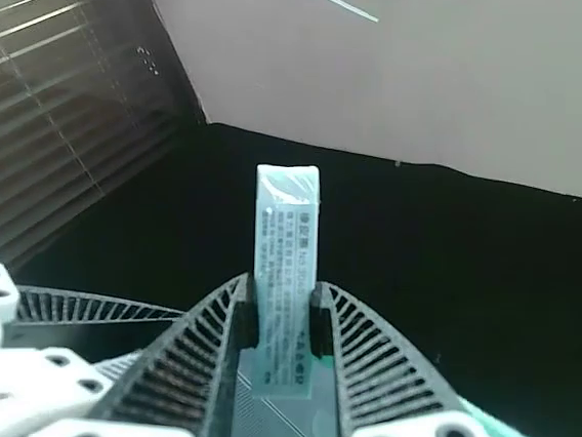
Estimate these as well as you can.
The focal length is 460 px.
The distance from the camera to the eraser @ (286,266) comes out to 0.130 meters.
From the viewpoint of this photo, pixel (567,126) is 0.379 meters away.
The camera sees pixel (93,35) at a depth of 0.628 meters.
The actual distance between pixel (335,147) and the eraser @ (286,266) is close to 0.503 meters.
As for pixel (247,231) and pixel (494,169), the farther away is pixel (247,231).
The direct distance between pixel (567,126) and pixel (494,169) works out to 0.094 meters.
